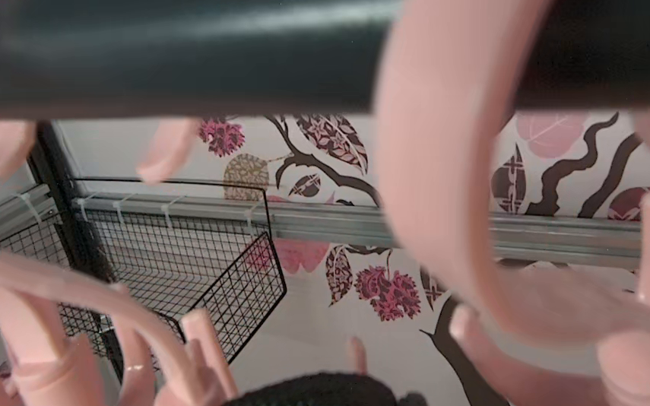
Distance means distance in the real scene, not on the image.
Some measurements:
Find the distance between the spot at pixel (74, 197) and the spot at pixel (188, 21). Answer: Going straight from the spot at pixel (74, 197) to the spot at pixel (188, 21) covers 811 millimeters.
Along the viewing direction, how far away is the spot at pixel (258, 245)? Answer: The depth at the spot at pixel (258, 245) is 673 millimeters.
If I'm looking through this camera, how far away is the spot at pixel (188, 21)? Answer: The estimated depth of the spot at pixel (188, 21) from the camera is 53 millimeters.
Distance, the spot at pixel (258, 245) to the spot at pixel (407, 349)? Answer: The vector from the spot at pixel (258, 245) to the spot at pixel (407, 349) has a length of 224 millimeters.
Report the depth value at the spot at pixel (74, 197). Answer: The distance between the lens and the spot at pixel (74, 197) is 792 millimeters.
The spot at pixel (407, 349) and the spot at pixel (59, 239): which is further from the camera? Answer: Of the pair the spot at pixel (407, 349) and the spot at pixel (59, 239), the one farther out is the spot at pixel (59, 239).
